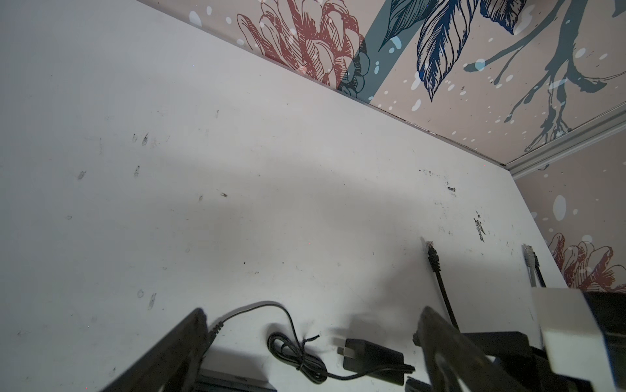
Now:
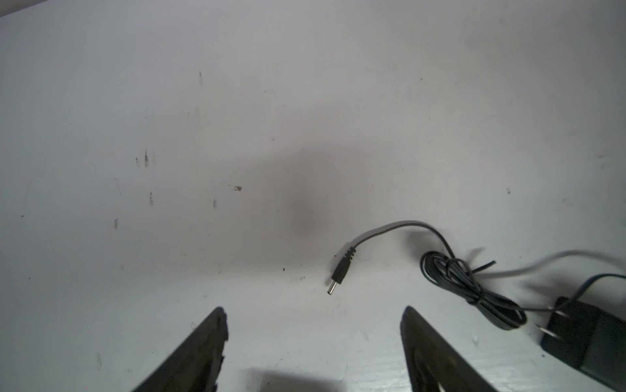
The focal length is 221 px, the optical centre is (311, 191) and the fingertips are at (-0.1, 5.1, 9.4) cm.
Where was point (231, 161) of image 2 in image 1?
[224, 175]
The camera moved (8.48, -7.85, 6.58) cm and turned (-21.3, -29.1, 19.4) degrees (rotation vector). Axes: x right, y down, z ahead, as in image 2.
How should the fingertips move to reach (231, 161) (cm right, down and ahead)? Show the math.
In image 1: (224, 175)
Lens distortion: small
Corrected for the turn = (224, 175) rotated by (21.3, 29.1, -19.4) degrees = (323, 102)
Shift in x = 323 - 231 = 92 px
Pixels from centre = 323 - 311 = 12 px
Depth = (focal length * move right - pixels from centre * move ahead) / shift = (221 * 8.48 - 12 * 6.58) / 92 = (1874.08 - 78.96) / 92 = 1795.12 / 92 = 19.5 cm
Right of the camera ≈ -7.0 cm
Down from the camera ≈ -2.5 cm
Offset = (right, down, depth) - fingertips = (-7.0, -2.5, 19.5) - (-0.1, 5.1, 9.4) = (-6.9, -7.6, 10.1) cm
Between the fingers? no
